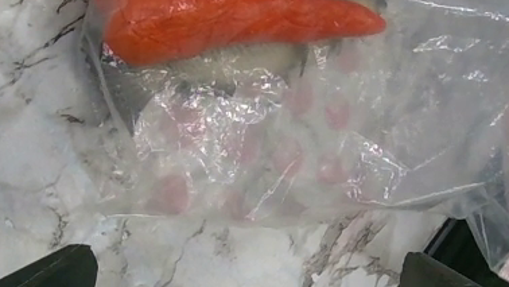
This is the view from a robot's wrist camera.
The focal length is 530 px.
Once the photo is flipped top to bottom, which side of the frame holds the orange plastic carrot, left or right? left
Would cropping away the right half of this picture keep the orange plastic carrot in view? yes
